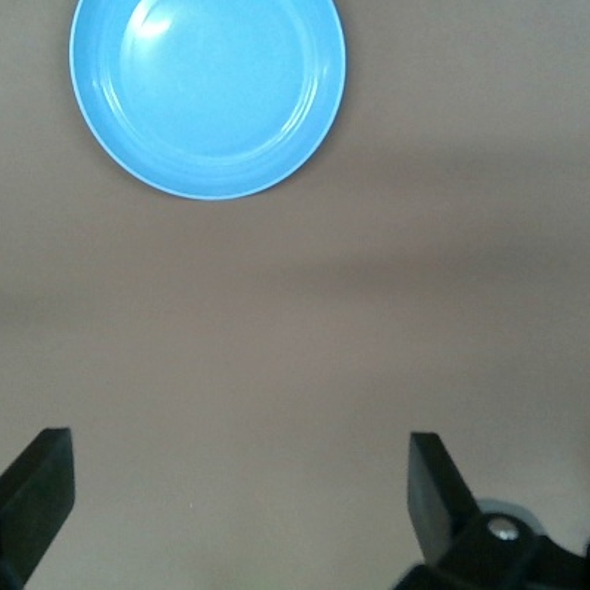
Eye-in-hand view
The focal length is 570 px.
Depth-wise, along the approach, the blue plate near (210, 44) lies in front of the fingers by 11.2 inches.
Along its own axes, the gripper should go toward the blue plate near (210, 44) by 1.6 inches to the left and 6.8 inches up.
